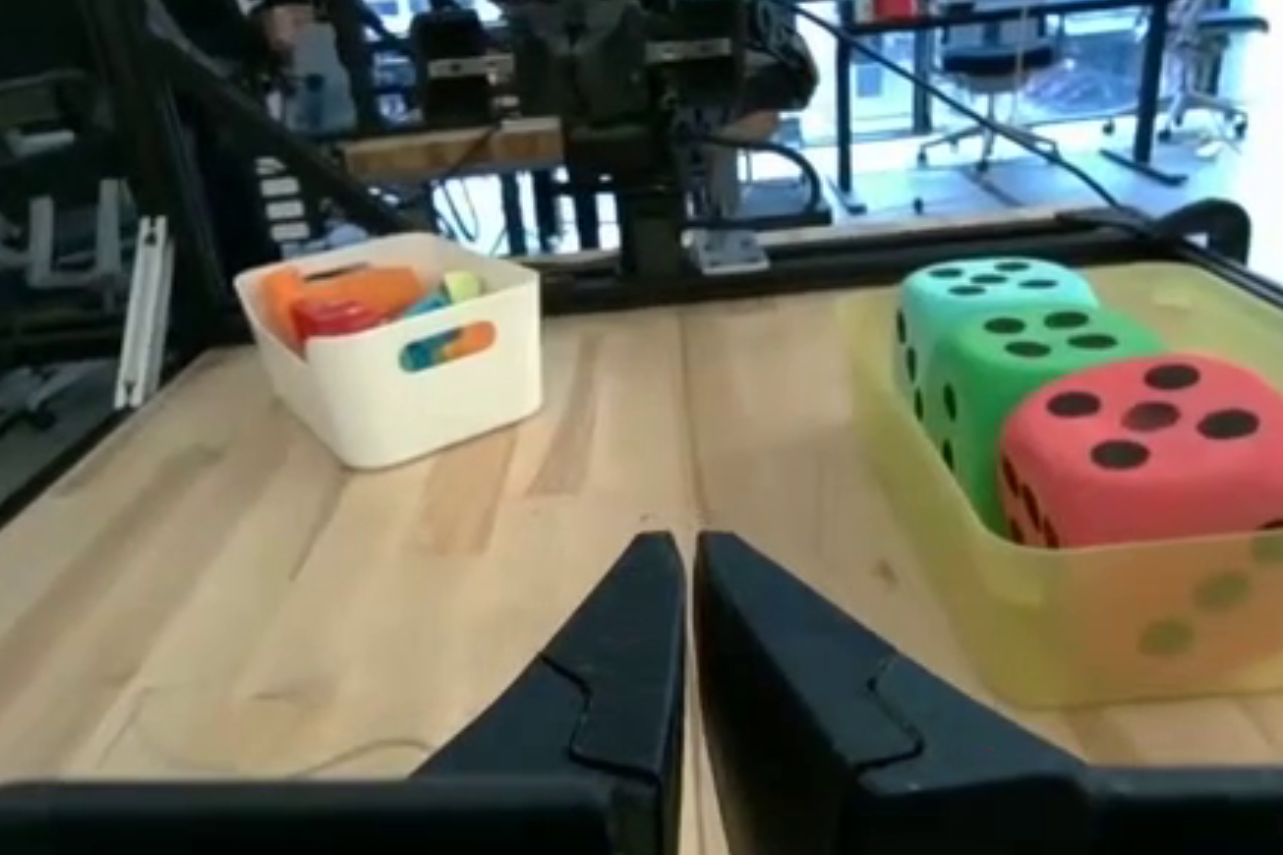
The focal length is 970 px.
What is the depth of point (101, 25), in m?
0.649
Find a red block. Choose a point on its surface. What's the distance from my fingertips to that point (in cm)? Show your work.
Where the fingertips would meet: pixel (703, 585), depth: about 10.9 cm
Red block: pixel (1163, 452), depth: about 28.8 cm
Ahead = object depth - fingertip depth = 28.8 - 10.9 = 17.9 cm
Right of the fingertips: about 15.6 cm
Down from the fingertips: about -0.9 cm
Distance = sqrt(ahead^2 + right^2 + down^2) = sqrt(17.9^2 + 15.6^2 + (-0.9)^2) = 23.8 cm
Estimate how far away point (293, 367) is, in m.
0.549
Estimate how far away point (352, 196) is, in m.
0.717
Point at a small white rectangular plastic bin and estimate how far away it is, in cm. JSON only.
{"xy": [384, 414], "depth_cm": 51.3}
